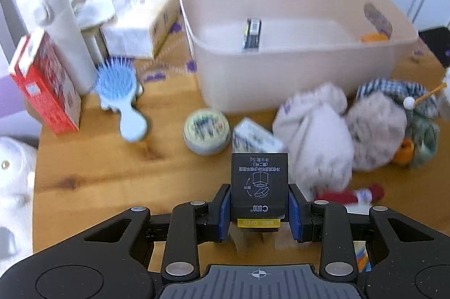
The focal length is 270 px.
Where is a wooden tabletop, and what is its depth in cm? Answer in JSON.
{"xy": [98, 171], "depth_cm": 28.2}
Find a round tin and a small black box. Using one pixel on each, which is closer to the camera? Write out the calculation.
Round tin: at (206, 131), depth ≈ 30.1 cm
Small black box: at (260, 184), depth ≈ 13.2 cm
Comparison: 13.2 < 30.1
Closer: small black box
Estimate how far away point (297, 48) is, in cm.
24.3
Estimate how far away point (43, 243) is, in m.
0.222
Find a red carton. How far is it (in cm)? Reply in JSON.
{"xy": [45, 85], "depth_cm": 22.5}
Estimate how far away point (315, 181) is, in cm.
24.7
